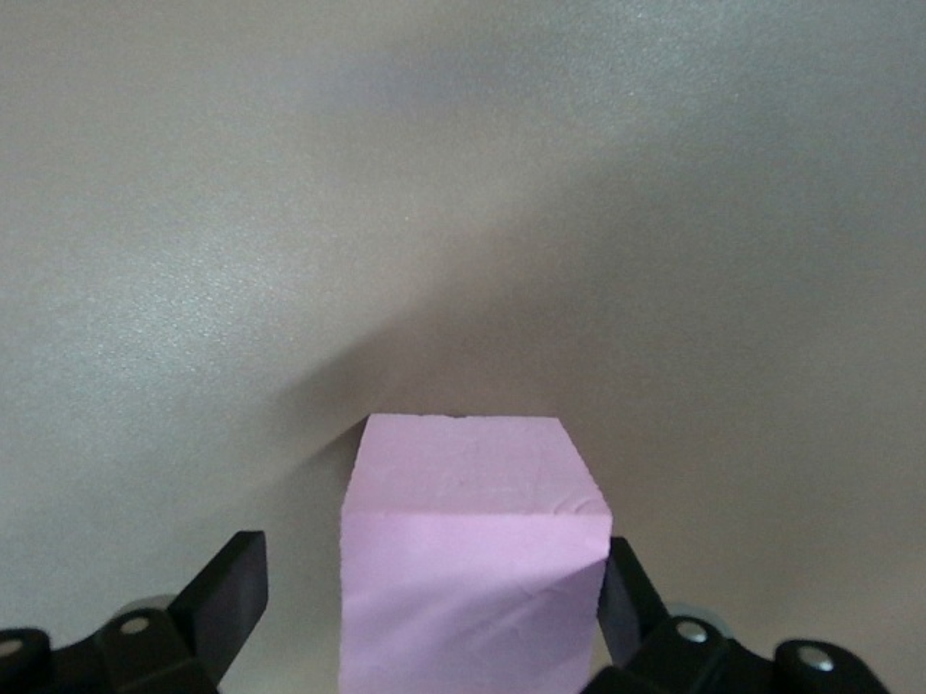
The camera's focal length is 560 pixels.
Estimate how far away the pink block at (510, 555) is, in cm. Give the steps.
Real span ≈ 6.1 cm
Edge pixels: (341, 554), (605, 556)
Span in the image = √((605 − 341)² + (556 − 554)²) = 264 px
Distance from the camera = focal length × real span ÷ span in the image = 560 × 6.1 ÷ 264 = 12.9 cm
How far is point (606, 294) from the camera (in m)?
0.176
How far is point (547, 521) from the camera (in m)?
0.128
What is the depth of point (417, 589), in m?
0.129
